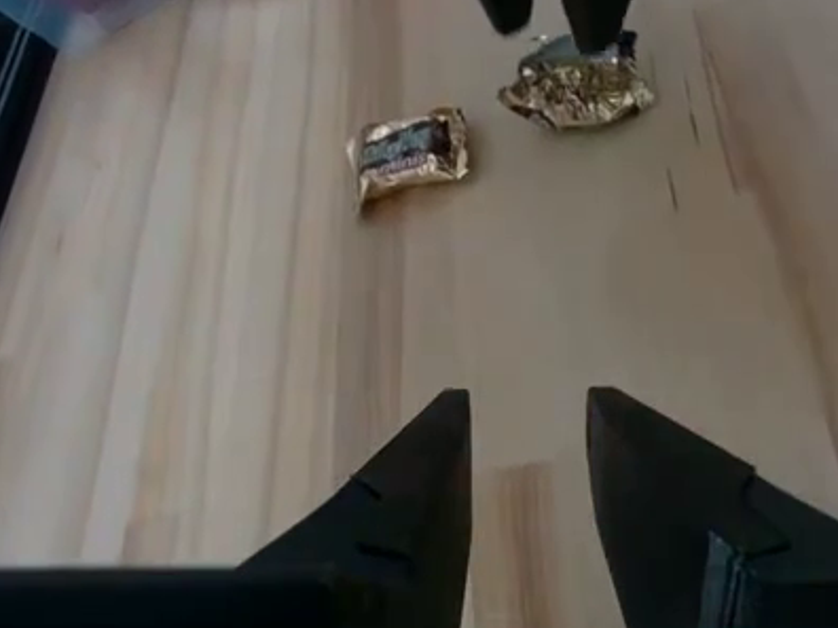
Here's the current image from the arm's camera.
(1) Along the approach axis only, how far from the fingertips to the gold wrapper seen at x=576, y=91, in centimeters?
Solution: 13.0 cm
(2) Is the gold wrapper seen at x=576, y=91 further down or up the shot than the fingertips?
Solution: up
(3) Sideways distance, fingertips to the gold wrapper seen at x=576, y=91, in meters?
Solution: right: 0.027 m
